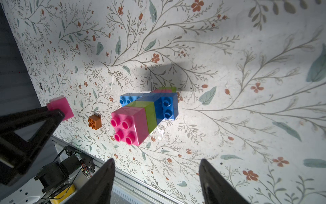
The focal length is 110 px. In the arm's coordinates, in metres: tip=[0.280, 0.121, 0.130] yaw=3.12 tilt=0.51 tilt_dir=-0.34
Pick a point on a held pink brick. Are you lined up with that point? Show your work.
Held pink brick: pixel (60, 107)
Spot straight below the gripper: (192, 110)
Offset right in the picture ≈ -0.173 m
Offset up in the picture ≈ 0.014 m
Picture right, in the arm's axes = (cos(yaw), sin(yaw)) = (cos(3.12), sin(3.12)) = (-1.000, 0.022)
Picture up, in the arm's axes = (-sin(yaw), cos(yaw)) = (-0.022, -1.000)
Move = offset right * picture right + offset up * picture up = -0.173 * (-1.000, 0.022) + 0.014 * (-0.022, -1.000) = (0.173, -0.018) m
New position = tip + move = (0.280, 0.121) + (0.173, -0.018) = (0.453, 0.103) m
Distance to move = sqrt(0.173^2 + (-0.018)^2) = 0.174 m
Lined up (within 0.02 m)? 0.174 >= 0.02, so no
